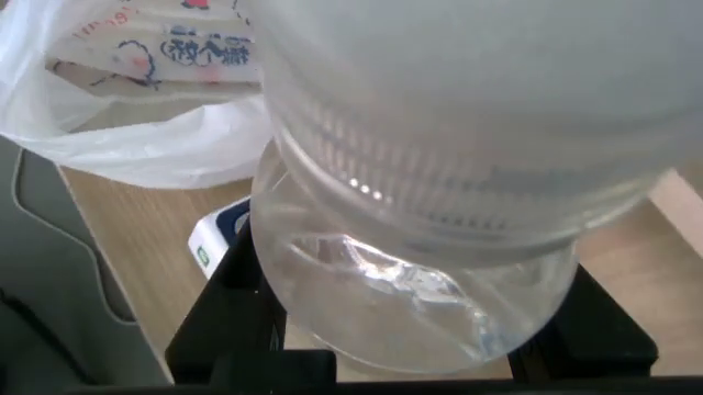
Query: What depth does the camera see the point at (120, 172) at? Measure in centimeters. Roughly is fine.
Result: I'd say 27 centimeters.
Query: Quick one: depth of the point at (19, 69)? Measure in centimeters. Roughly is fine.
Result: 25 centimeters or so.
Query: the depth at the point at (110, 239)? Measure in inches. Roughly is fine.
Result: The camera is 13 inches from the point at (110, 239).
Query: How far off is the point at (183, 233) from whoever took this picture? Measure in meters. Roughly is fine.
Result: I'd say 0.35 meters.
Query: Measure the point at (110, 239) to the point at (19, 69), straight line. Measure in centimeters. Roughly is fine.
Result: It comes to 16 centimeters.
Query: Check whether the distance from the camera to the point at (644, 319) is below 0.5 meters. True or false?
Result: true
